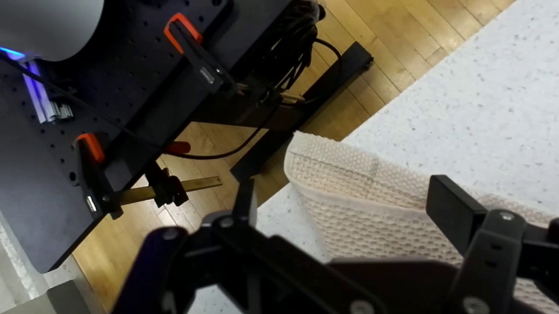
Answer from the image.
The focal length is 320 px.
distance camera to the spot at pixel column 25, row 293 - 1.680 m.
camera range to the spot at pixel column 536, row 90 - 0.195 m.
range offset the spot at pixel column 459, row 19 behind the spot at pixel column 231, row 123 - 0.276 m.
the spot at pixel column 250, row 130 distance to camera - 1.197 m.
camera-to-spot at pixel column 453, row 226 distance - 0.134 m.
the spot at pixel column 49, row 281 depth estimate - 1.582 m.
